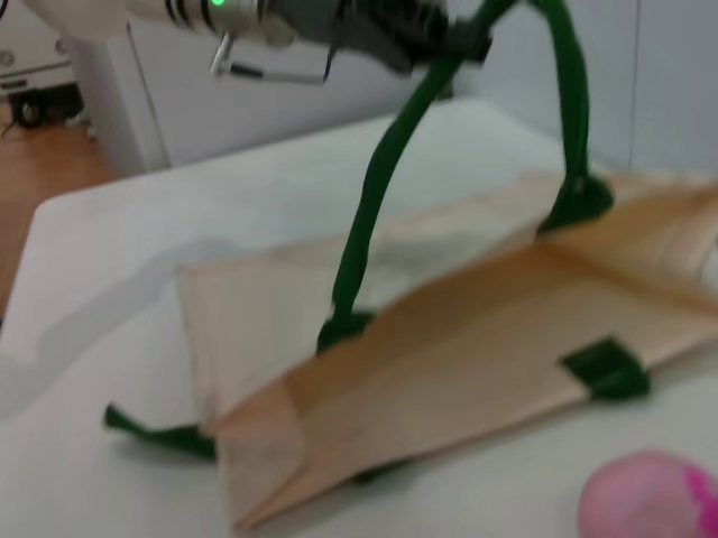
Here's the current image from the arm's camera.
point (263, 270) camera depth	0.605 metres
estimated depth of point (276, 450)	0.406 metres
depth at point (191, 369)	0.491 metres
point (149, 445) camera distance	0.430 metres
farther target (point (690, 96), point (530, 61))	point (530, 61)
